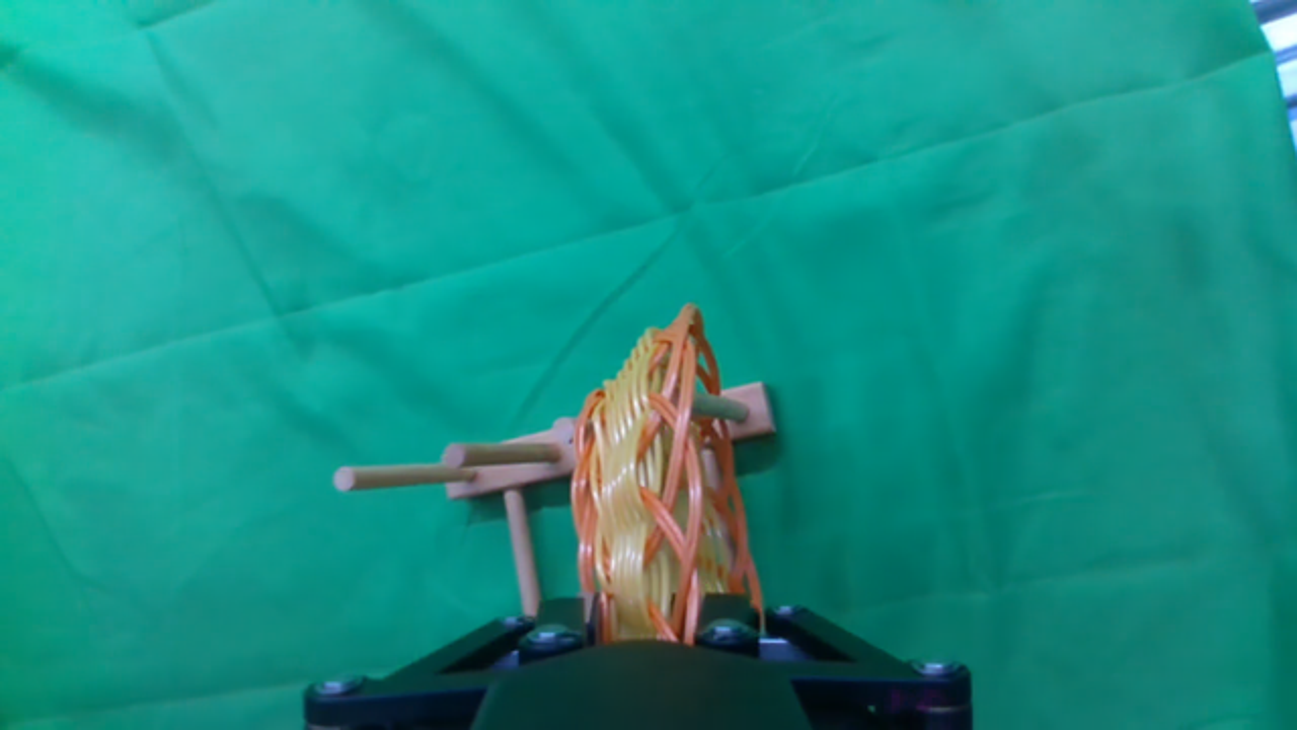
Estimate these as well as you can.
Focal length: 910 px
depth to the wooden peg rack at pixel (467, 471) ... 419 mm.
